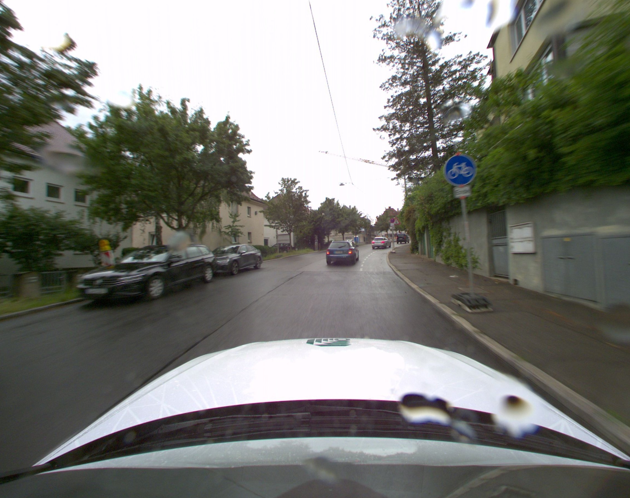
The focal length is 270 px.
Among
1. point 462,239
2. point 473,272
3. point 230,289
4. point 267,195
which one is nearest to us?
point 230,289

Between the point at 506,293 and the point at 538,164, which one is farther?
the point at 506,293

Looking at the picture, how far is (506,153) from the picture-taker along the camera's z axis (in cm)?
561

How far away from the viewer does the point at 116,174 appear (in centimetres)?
1055

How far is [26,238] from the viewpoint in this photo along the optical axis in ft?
40.7

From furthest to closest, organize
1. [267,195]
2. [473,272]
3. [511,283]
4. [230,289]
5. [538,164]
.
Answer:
[267,195] → [473,272] → [230,289] → [511,283] → [538,164]

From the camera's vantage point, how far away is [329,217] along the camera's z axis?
38103 mm

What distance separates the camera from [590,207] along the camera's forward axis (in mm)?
4544

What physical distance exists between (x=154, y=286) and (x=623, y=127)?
9626mm

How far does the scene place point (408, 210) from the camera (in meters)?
23.5

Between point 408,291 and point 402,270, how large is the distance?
4.03 metres

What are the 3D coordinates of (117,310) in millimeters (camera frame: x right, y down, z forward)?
(-4660, 1422, 6563)

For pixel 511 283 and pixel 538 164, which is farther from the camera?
pixel 511 283

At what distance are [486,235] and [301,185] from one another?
22100 mm

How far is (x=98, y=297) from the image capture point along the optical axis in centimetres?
676

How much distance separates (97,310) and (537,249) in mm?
10334

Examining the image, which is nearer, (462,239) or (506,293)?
(506,293)

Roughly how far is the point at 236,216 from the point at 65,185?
11.9 meters

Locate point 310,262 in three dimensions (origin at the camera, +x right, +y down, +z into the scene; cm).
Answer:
(-24, 84, 1739)

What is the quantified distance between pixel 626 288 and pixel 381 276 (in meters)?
6.68

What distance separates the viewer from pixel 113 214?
1318 cm

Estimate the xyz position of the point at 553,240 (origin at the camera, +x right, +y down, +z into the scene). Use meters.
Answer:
(5.05, -0.18, 5.46)

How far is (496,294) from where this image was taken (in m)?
5.93
